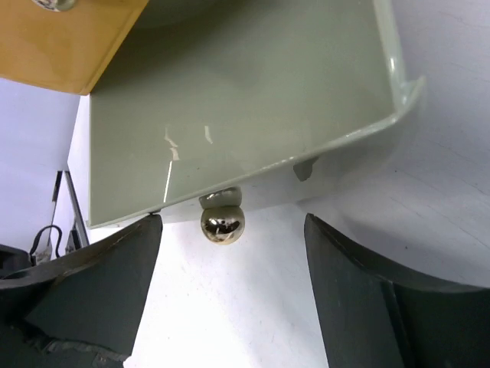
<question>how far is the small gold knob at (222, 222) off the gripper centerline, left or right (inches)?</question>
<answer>0.2 inches to the left</answer>
